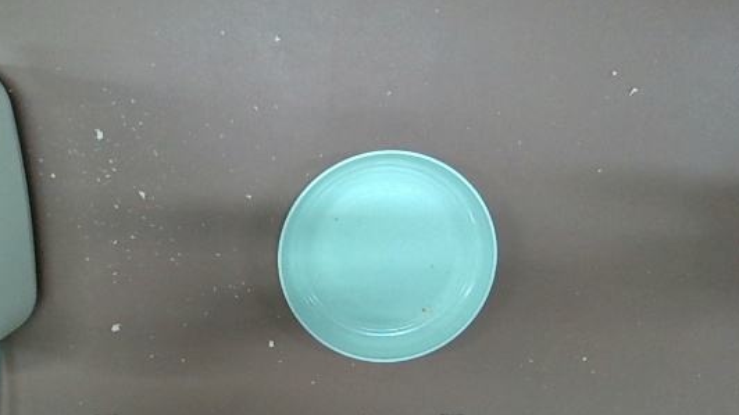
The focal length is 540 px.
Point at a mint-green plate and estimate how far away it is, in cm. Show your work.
Location: (386, 256)
Opposite edges: (310, 332), (464, 179)
Size in pixels = √((464 − 310)² + (332 − 179)²) = 217 px
Real size ≈ 19.8 cm
Depth = focal length × real size ÷ size in pixels = 540 × 19.8 ÷ 217 = 49.3 cm
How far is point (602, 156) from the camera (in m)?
0.49
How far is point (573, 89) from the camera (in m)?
0.48
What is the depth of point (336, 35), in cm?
47.0
